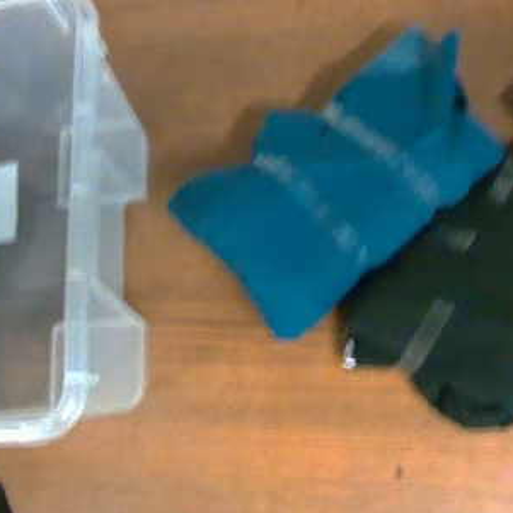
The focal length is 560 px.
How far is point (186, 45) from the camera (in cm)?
48.6
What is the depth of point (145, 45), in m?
0.49
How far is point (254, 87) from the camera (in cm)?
46.6
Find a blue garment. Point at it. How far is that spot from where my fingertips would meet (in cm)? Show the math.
Where the fingertips would meet: at (271, 507), depth ≈ 9.5 cm
Blue garment: at (305, 215), depth ≈ 35.4 cm
Ahead = object depth - fingertip depth = 35.4 - 9.5 = 25.9 cm
Right of the fingertips ≈ 2.1 cm
Down from the fingertips ≈ -9.2 cm
Straight-line distance = √(ahead² + right² + down²) = √(25.9² + 2.1² + (-9.2)²) = 27.6 cm
